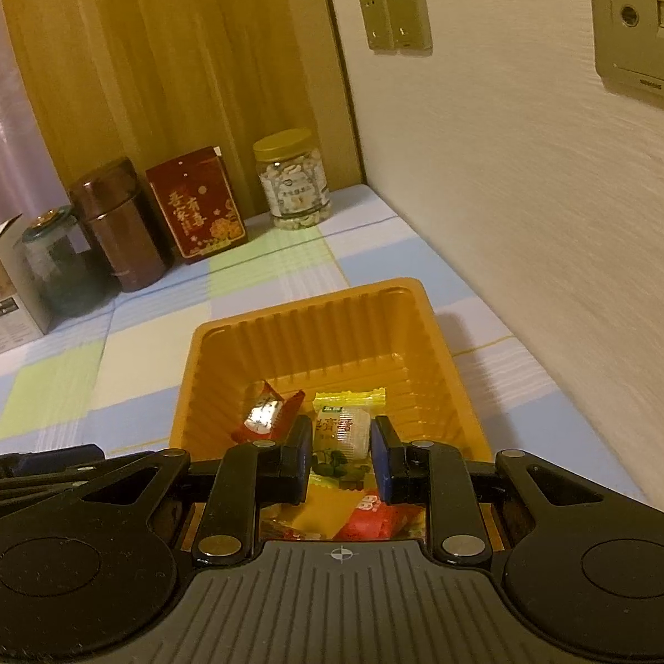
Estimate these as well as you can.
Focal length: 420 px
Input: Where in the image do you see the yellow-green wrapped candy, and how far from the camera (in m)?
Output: (345, 431), 0.138 m
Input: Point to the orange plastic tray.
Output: (309, 308)
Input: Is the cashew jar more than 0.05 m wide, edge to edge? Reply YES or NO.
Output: YES
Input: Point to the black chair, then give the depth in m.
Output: Can't see any black chair
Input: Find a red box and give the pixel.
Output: (198, 211)
